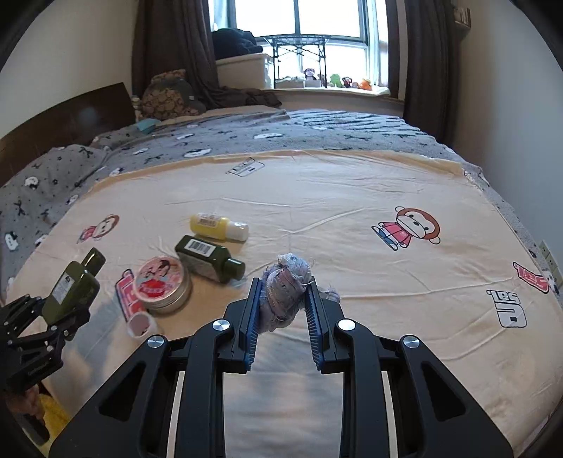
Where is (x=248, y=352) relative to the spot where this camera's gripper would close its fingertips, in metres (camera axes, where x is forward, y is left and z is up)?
(-0.060, 0.013, -0.007)

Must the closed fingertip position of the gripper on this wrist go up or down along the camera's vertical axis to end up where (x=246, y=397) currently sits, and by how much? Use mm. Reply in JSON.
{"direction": "down", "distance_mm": 97}

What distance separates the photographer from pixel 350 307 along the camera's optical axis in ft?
0.646

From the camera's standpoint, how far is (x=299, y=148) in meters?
0.534

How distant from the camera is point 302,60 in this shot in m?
1.677

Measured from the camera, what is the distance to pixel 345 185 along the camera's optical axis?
0.384 m

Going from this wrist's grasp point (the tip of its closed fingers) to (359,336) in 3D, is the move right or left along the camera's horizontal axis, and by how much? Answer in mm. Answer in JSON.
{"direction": "right", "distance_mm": 27}

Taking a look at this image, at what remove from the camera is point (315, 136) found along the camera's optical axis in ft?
1.977

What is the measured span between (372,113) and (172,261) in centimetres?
163.3

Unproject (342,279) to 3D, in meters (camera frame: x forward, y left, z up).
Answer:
(0.225, -0.067, -0.051)

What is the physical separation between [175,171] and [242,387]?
52.4 centimetres

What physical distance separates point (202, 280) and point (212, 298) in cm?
3.0

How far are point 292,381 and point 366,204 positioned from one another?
0.283 metres

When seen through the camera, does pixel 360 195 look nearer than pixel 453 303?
No

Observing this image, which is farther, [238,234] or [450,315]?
[238,234]

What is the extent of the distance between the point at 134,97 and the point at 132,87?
0.469 feet

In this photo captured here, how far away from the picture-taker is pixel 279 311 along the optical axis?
10.8 cm

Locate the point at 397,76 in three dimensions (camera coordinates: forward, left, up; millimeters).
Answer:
(1115, -861, 1144)

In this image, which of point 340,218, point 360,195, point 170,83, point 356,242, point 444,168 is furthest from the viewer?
point 170,83

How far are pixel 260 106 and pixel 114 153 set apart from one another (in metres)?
0.986

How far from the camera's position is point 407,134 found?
0.663 m

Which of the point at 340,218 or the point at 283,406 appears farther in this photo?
the point at 340,218

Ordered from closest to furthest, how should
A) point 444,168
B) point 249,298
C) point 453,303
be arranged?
point 249,298 < point 453,303 < point 444,168

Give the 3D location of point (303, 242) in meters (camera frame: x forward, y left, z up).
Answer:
(0.274, -0.028, -0.014)

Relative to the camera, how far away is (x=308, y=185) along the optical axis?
0.387 m

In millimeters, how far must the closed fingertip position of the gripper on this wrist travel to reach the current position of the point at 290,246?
144

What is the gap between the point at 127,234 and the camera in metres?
0.318
